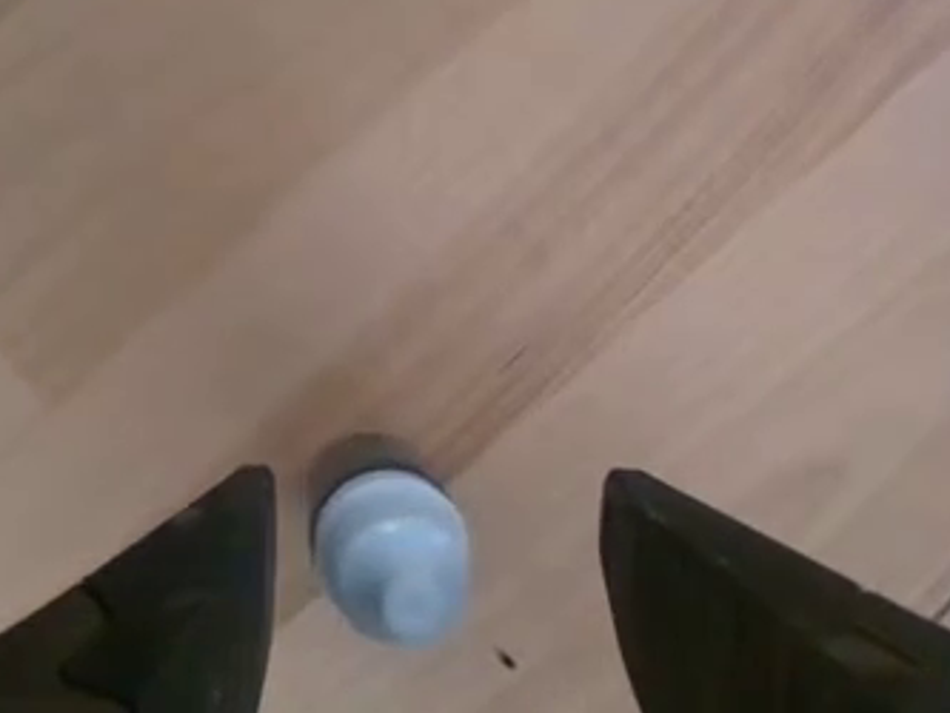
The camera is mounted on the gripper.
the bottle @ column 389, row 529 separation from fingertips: 0.7 centimeters
